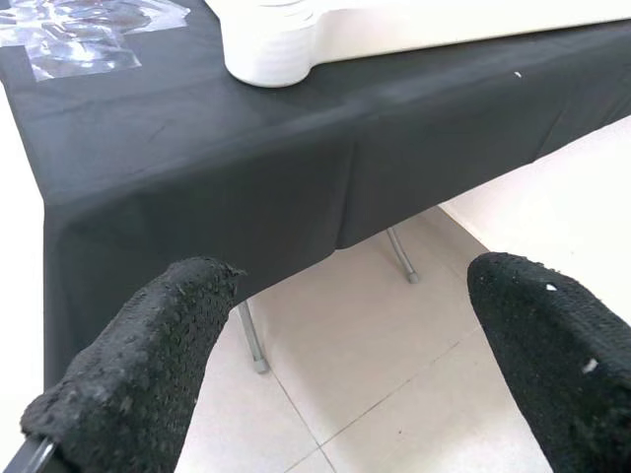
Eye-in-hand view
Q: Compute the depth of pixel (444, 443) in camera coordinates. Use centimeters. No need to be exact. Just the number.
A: 78
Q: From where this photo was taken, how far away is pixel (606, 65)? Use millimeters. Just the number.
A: 374
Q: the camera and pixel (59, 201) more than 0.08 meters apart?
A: Yes
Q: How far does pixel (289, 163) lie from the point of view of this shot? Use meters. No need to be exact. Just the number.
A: 0.22
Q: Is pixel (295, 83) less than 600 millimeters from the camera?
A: Yes
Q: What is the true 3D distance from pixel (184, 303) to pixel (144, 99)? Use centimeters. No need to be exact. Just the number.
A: 18
